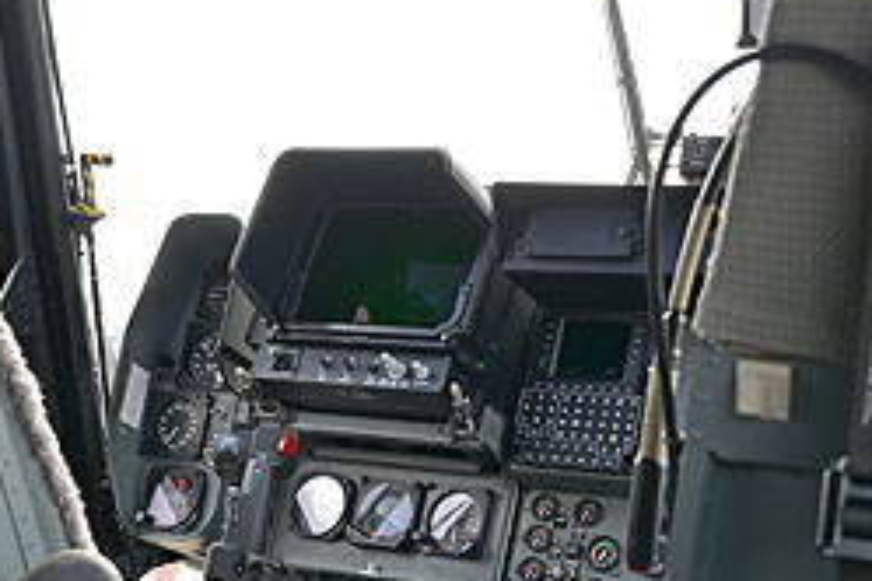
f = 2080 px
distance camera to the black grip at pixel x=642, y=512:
1.02 metres
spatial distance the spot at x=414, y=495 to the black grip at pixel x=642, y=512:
1.31 metres
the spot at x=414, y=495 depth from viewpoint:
2.33 metres
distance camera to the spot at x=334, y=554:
2.37 metres
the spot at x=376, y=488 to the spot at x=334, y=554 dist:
0.09 metres
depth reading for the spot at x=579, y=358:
2.26 metres
